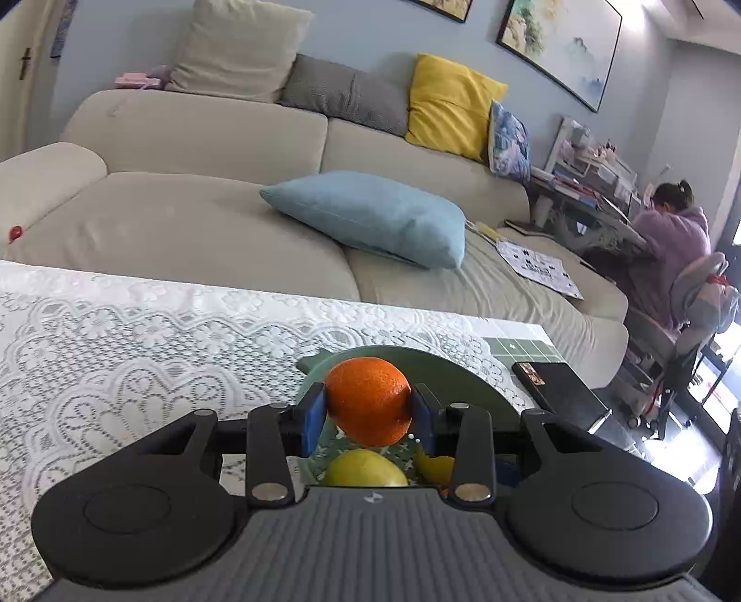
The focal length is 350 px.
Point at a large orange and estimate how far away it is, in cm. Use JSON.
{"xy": [369, 393], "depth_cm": 13.1}
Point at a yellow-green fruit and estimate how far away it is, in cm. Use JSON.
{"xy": [356, 467], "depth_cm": 21.5}
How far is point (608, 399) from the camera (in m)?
1.217
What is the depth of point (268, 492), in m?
0.061
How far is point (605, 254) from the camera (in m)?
1.328
